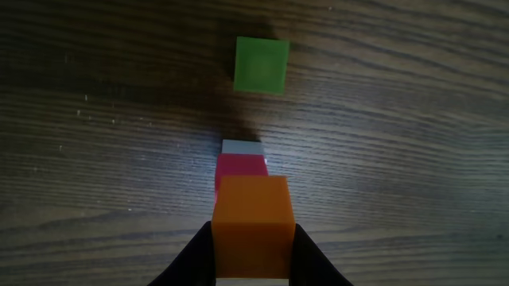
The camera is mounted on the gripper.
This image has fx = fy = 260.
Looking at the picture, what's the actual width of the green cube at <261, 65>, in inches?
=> 1
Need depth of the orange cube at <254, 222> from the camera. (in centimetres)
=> 8
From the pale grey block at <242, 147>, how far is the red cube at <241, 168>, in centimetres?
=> 3
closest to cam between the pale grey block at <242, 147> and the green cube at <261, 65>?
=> green cube
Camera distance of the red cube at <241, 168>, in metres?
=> 0.13
